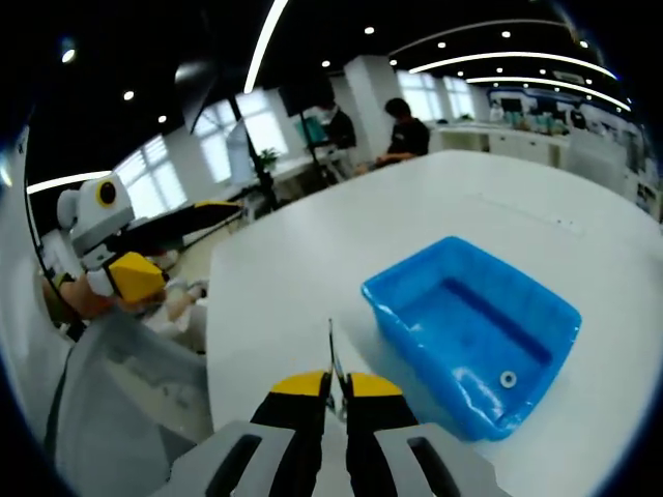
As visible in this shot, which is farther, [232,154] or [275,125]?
[275,125]

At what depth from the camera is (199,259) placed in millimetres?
2764

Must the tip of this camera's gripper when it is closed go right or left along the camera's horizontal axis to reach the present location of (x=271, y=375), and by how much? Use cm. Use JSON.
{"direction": "left", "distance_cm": 6.9}

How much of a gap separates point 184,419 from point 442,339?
0.29 m

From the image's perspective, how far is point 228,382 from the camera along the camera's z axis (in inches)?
7.90

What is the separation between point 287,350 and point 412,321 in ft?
0.45

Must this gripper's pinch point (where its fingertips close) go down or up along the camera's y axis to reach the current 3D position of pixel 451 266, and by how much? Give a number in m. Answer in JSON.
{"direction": "up", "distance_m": 0.059}

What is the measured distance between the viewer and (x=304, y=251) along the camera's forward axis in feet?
1.33

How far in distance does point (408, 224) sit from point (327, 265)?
170mm

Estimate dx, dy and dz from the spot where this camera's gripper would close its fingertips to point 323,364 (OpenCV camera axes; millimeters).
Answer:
(-15, 37, 75)

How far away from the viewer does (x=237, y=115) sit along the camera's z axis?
2.156 ft

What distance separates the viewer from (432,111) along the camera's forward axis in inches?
156.16

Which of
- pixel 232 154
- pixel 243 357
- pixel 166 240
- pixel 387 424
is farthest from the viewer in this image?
pixel 232 154

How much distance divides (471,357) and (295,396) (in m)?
0.16

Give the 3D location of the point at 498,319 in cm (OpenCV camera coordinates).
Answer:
(16.1, 5.4, 16.6)

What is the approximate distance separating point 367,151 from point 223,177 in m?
2.80

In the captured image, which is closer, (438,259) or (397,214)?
(438,259)

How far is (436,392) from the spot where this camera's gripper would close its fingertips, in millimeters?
84

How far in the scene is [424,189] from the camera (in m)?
0.51

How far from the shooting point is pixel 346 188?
2.265 feet

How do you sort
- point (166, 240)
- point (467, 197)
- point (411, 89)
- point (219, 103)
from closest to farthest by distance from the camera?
point (166, 240)
point (467, 197)
point (219, 103)
point (411, 89)

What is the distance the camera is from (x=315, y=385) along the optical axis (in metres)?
0.09

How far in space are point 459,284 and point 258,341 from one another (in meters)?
0.25

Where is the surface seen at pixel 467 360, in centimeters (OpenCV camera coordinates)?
(11.5, 8.3, 15.1)

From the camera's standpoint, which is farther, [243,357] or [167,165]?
[167,165]

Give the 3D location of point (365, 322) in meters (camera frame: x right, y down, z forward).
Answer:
(0.033, 0.063, 0.232)

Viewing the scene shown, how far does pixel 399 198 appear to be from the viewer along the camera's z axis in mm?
502
